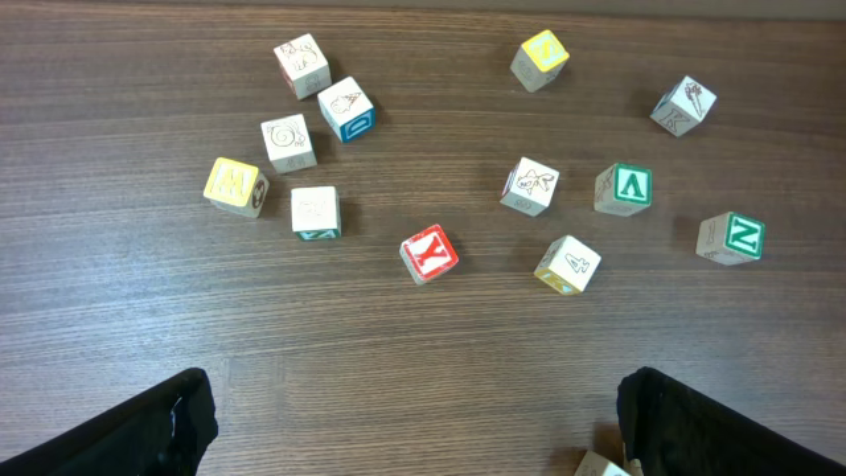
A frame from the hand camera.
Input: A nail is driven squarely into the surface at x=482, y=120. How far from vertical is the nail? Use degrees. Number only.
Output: 0
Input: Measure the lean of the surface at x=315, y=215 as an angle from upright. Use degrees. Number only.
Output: 87
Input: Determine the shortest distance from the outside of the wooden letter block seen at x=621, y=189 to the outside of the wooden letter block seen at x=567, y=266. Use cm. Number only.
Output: 4.3
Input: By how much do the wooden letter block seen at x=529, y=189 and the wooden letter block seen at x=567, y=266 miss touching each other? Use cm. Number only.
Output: 2.4
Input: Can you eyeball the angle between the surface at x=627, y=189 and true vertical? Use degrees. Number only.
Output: 88
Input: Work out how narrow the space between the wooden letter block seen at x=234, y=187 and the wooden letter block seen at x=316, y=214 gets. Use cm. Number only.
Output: 2.2
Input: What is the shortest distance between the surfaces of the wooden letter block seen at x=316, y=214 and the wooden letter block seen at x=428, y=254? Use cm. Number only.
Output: 4.4
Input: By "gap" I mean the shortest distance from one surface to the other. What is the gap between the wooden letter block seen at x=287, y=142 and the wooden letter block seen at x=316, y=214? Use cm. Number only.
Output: 2.4
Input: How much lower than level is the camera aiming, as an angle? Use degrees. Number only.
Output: 76
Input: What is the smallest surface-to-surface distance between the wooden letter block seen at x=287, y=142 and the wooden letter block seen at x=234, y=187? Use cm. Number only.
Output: 1.1
